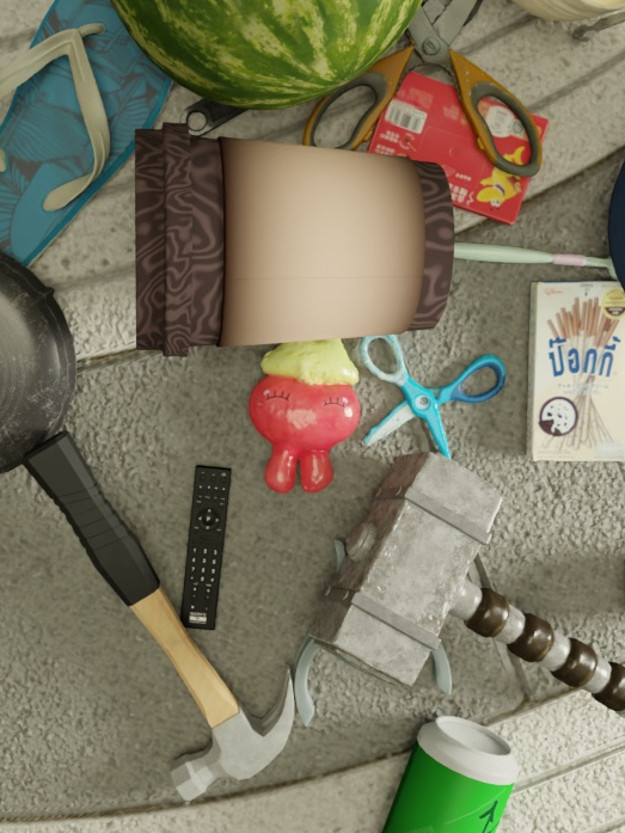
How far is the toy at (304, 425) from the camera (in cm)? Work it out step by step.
Endpoints: (311, 340), (311, 493)
Actual size ~ 12.5 cm
Size in pixels = 493 - 340 = 153 px
Focal length ~ 1100 px
Distance from the camera = focal length * actual size / size in pixels = 1100 * 12.5 / 153 = 89.9 cm
